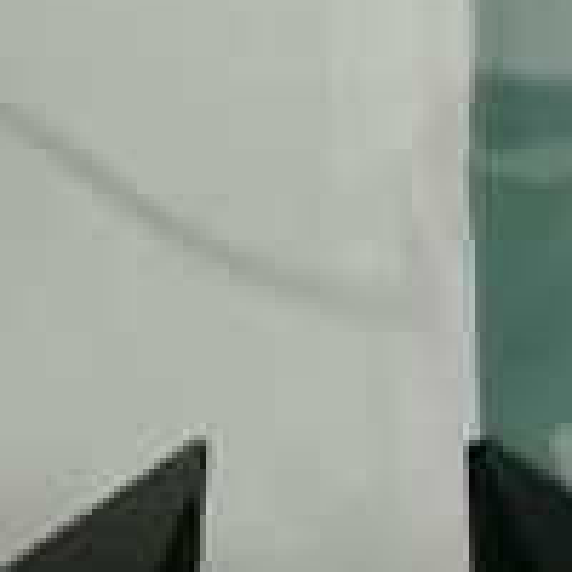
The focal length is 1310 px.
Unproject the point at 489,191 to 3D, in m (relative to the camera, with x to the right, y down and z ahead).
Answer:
(0.046, -0.021, 0.293)

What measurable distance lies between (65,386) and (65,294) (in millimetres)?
28

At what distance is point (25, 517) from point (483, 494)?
0.219m

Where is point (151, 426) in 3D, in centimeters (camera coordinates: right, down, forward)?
(-3.5, 3.7, 34.8)

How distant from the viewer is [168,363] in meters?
0.337

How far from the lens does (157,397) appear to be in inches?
13.51

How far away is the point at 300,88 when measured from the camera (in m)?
0.291

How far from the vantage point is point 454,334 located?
313mm

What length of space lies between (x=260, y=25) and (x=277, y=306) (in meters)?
0.072

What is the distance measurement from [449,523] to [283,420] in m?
0.051

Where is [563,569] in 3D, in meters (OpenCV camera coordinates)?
(0.031, 0.032, 0.149)

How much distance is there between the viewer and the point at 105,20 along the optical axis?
0.969 ft

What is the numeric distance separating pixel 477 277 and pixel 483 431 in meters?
0.044

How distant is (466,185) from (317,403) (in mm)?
73

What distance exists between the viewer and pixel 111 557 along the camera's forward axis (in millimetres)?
151

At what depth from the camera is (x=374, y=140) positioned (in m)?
0.293

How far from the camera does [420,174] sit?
295 mm

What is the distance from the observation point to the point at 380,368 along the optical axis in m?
0.323
